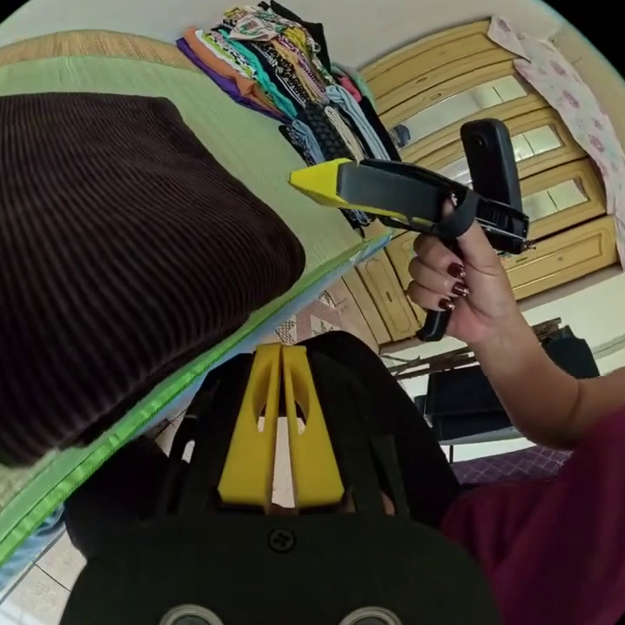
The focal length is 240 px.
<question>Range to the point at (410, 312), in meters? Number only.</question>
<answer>2.20</answer>
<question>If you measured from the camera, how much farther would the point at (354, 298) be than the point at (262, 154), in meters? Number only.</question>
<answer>1.78</answer>
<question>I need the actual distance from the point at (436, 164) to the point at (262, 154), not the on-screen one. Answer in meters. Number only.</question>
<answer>1.61</answer>
